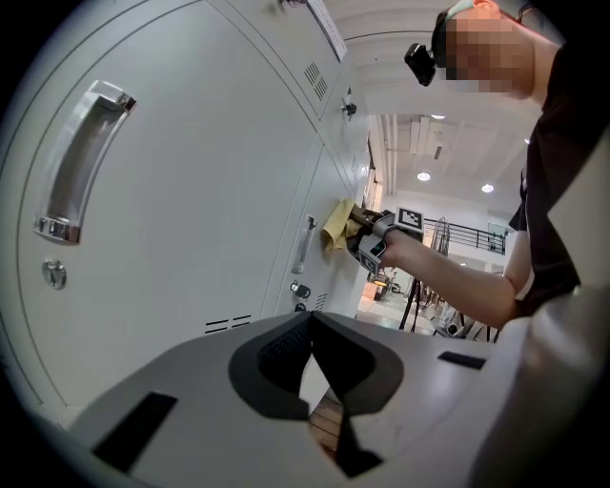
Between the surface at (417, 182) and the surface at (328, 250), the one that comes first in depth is the surface at (328, 250).
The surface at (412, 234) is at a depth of 0.256 metres.
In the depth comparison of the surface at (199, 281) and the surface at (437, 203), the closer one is the surface at (199, 281).
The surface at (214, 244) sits 0.128 metres from the camera.
